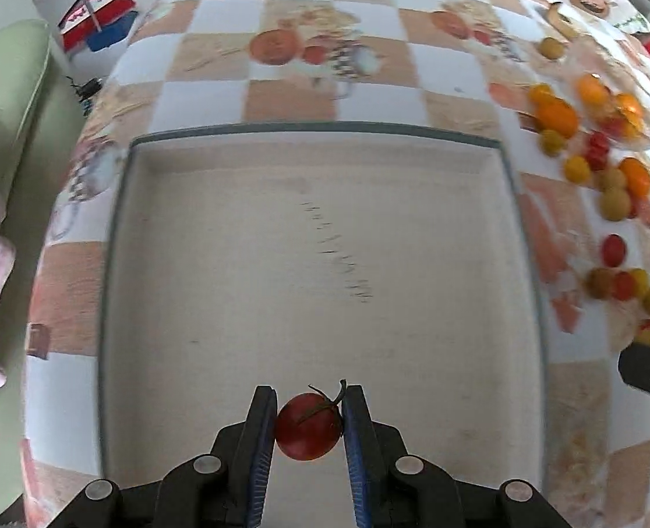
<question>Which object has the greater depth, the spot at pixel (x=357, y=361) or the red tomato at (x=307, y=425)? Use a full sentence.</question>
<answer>Between the red tomato at (x=307, y=425) and the spot at pixel (x=357, y=361), the one that lies farther from the camera is the spot at pixel (x=357, y=361).</answer>
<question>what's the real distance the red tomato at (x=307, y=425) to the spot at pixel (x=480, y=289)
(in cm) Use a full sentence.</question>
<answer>The distance separating the red tomato at (x=307, y=425) and the spot at pixel (x=480, y=289) is roughly 13.1 centimeters.</answer>
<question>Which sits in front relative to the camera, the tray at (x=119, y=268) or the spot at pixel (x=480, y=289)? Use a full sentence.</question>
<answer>Of the tray at (x=119, y=268) and the spot at pixel (x=480, y=289), the shallower in depth is the tray at (x=119, y=268).</answer>
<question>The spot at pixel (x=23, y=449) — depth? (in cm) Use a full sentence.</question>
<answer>Seen from the camera, the spot at pixel (x=23, y=449) lies at a depth of 13.7 centimeters.</answer>
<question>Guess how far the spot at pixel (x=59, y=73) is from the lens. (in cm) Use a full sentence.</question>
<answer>Looking through the camera, the spot at pixel (x=59, y=73) is about 51.2 centimeters away.</answer>
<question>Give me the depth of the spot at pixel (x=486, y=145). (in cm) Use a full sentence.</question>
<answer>Seen from the camera, the spot at pixel (x=486, y=145) lies at a depth of 18.8 centimeters.</answer>
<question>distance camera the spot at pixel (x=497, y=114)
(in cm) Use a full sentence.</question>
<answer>The spot at pixel (x=497, y=114) appears at a camera distance of 24.3 centimeters.</answer>
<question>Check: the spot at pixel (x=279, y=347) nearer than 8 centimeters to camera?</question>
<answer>No.</answer>
